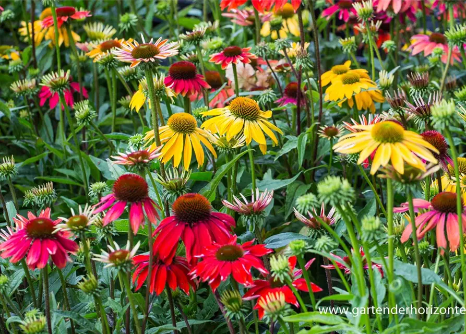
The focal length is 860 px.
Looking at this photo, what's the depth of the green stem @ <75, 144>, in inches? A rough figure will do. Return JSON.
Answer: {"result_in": 45}
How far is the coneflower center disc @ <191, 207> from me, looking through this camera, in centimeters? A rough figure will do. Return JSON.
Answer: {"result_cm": 82}
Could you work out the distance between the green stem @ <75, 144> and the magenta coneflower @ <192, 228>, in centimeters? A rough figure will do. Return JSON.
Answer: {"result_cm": 38}
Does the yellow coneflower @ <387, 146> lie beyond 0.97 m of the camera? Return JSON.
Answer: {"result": false}
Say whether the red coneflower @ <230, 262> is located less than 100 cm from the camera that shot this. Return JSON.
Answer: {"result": true}
